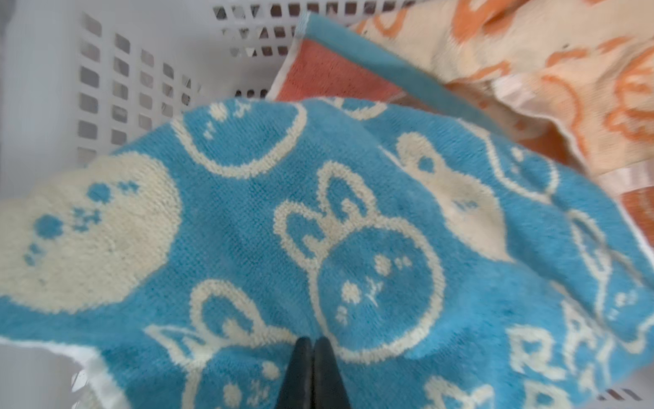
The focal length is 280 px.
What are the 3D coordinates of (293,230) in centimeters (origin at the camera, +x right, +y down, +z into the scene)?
(-1.2, 0.8, 9.6)

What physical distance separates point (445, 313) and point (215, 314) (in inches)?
2.86

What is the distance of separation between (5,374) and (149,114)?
103 millimetres

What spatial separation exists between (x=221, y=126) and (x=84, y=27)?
0.246 ft

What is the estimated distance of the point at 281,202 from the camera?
0.097m

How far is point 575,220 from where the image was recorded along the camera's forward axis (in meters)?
0.142

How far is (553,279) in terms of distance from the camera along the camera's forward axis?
0.404 feet

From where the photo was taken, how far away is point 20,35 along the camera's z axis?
0.093 metres

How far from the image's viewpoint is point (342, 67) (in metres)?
0.159

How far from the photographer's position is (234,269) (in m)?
0.091

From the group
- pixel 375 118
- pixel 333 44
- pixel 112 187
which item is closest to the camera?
pixel 112 187

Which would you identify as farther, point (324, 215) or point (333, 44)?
point (333, 44)

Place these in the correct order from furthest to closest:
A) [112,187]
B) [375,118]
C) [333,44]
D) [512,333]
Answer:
[333,44], [375,118], [512,333], [112,187]

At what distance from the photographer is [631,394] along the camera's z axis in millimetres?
169

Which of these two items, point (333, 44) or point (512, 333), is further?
point (333, 44)

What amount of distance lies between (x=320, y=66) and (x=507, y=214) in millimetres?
118

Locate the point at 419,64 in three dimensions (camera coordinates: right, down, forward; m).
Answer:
(0.051, -0.072, 0.156)

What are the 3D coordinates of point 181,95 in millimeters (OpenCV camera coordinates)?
(-82, -57, 152)

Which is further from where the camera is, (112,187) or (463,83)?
(463,83)

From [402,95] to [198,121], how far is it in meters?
0.121

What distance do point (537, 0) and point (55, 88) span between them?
0.197 metres

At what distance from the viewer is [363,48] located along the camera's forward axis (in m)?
0.152

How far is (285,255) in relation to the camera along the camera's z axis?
3.74 inches
